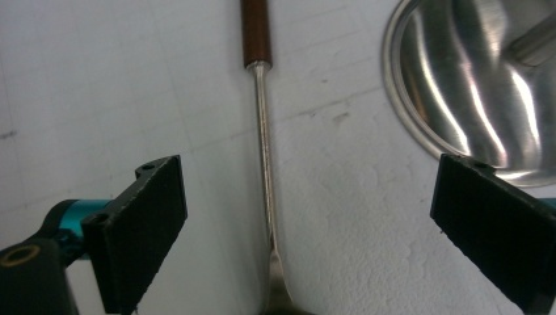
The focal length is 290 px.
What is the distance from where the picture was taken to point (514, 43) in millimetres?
166

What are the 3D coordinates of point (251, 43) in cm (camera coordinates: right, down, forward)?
(-1.5, -6.3, 16.0)

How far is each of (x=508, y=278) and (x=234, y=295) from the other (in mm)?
121

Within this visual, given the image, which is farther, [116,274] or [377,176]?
[377,176]

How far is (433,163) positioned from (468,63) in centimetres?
6.4

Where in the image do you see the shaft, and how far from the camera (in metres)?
[262, 131], 0.165 metres

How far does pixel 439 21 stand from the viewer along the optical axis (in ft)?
0.575

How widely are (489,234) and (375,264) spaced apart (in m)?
0.088

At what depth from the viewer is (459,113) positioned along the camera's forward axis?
0.163 m

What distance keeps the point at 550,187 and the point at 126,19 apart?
0.268m

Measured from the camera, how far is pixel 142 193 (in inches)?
2.80

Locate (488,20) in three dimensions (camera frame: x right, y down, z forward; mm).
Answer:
(130, -84, 175)

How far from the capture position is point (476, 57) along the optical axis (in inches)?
6.66

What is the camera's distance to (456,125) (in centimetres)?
16.1

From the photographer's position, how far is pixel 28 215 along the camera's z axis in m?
0.157

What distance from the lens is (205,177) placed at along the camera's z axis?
161 millimetres

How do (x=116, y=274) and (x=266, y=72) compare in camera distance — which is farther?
(x=266, y=72)

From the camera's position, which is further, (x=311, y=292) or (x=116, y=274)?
(x=311, y=292)
